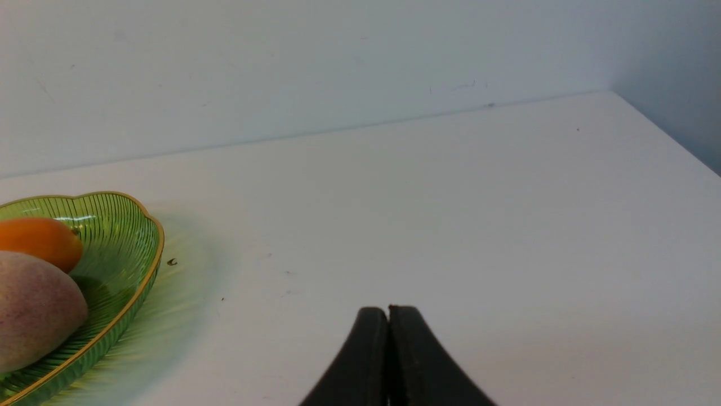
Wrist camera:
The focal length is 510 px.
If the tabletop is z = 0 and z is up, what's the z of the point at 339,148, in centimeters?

0.0

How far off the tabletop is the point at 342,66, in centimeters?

7.2

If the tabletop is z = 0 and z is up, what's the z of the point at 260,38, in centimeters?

11.3

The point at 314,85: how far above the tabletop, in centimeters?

5.5

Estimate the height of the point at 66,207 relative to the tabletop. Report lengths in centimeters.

3.6

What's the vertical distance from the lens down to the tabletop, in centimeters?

24.6

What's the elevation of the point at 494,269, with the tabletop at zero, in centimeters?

0.0

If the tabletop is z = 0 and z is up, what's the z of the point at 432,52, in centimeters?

7.2

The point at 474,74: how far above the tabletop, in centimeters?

4.0

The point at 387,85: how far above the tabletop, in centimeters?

4.2

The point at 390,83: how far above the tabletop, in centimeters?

4.5

